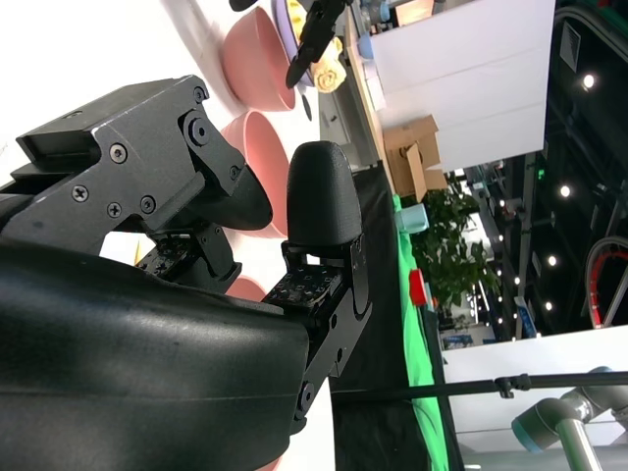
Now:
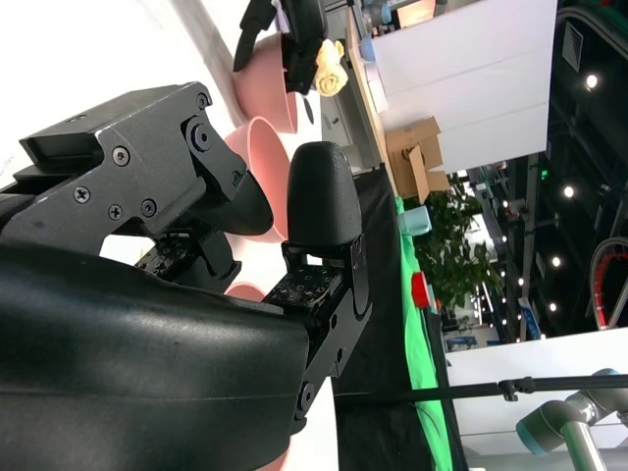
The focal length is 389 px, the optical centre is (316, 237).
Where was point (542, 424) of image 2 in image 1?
[537, 421]
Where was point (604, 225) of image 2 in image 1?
[600, 224]
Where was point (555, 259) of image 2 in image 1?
[551, 258]
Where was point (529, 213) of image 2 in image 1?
[525, 212]
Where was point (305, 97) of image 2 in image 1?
[303, 94]
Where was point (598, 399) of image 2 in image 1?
[592, 397]
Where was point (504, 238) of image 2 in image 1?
[501, 237]
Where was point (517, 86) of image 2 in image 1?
[515, 85]
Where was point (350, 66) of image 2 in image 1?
[349, 63]
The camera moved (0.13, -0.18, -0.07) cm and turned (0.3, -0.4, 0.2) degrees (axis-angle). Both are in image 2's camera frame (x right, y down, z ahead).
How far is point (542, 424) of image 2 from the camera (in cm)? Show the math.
In image 1: (537, 421)
Lens distortion: small
Corrected for the turn = (537, 421) rotated by (-0.3, 0.4, -0.2) degrees = (542, 423)
Parallax in y = 423 - 424 = -1 px, too small to triangulate
Depth: about 147.8 cm
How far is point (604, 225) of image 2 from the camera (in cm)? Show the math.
In image 1: (600, 224)
Lens distortion: small
Corrected for the turn = (600, 224) rotated by (-0.3, 0.4, -0.2) degrees = (604, 225)
Parallax in x = 604 - 604 = 0 px, too small to triangulate
Depth: about 370.7 cm
